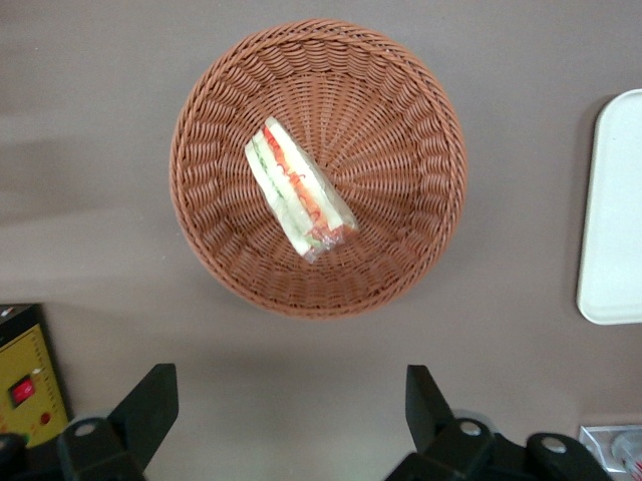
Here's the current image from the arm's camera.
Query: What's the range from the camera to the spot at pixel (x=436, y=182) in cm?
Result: 39.8 centimeters.
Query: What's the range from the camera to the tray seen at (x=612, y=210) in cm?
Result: 43.6 centimeters.
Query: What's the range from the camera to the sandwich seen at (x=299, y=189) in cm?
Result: 34.2 centimeters.
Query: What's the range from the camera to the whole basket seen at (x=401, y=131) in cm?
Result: 40.6 centimeters.
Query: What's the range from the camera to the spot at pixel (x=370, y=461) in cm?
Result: 55.2 centimeters.
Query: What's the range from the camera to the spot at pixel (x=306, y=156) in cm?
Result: 36.1 centimeters.
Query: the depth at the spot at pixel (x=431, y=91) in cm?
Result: 35.3 centimeters.
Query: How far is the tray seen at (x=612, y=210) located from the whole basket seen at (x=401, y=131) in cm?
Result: 25.9 centimeters.
